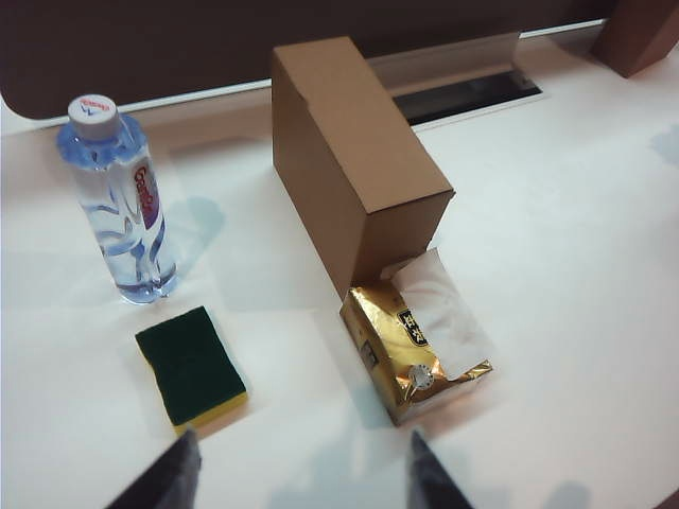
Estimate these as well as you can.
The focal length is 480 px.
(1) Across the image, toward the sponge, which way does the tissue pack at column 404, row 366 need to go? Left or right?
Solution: left
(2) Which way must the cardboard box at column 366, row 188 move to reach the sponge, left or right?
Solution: left
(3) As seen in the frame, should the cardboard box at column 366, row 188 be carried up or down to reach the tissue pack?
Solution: down
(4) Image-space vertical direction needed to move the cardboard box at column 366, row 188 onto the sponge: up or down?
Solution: down
